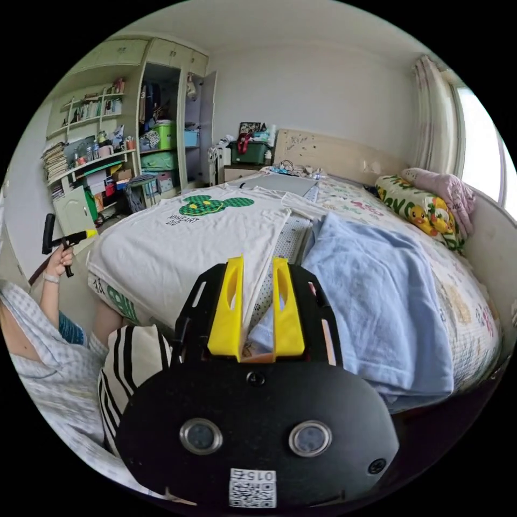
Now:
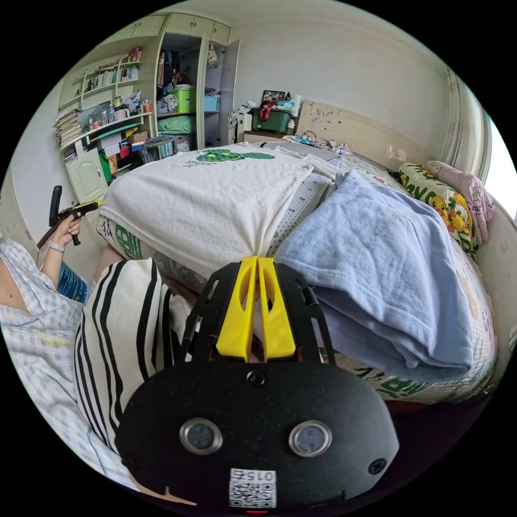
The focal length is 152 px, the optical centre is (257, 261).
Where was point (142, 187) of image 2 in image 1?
[129, 251]
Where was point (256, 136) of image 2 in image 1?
[236, 170]
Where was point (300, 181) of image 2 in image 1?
[278, 232]
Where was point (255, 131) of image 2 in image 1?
[234, 165]
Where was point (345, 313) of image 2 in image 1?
hidden
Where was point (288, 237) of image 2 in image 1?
[269, 313]
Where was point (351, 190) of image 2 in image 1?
[328, 244]
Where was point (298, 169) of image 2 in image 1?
[277, 215]
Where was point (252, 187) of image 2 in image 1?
[233, 253]
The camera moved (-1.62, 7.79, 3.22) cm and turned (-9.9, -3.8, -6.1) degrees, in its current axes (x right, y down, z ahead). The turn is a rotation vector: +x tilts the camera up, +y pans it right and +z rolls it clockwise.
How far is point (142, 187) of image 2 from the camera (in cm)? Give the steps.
In image 1: (129, 251)
Lens distortion: too large to triangulate
Depth ≈ 32.1 cm
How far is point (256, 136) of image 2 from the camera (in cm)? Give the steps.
In image 1: (236, 170)
Lens distortion: too large to triangulate
Depth ≈ 192.9 cm
